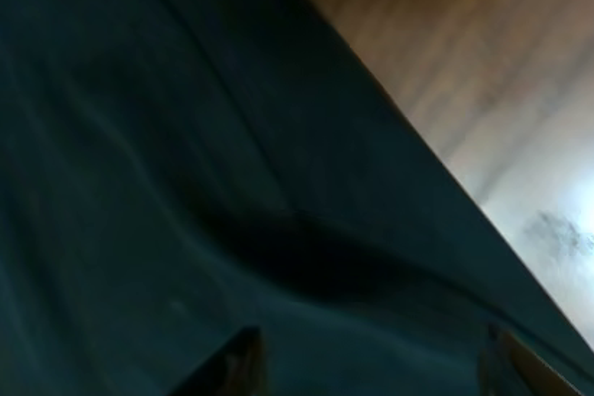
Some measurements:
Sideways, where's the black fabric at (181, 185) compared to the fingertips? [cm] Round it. Centering the tool tip on the black fabric at (181, 185) calls for a sideways translation of 7 cm left.
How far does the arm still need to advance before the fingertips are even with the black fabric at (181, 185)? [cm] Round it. The along-axis distance from the fingertips to the black fabric at (181, 185) works out to 8 cm.
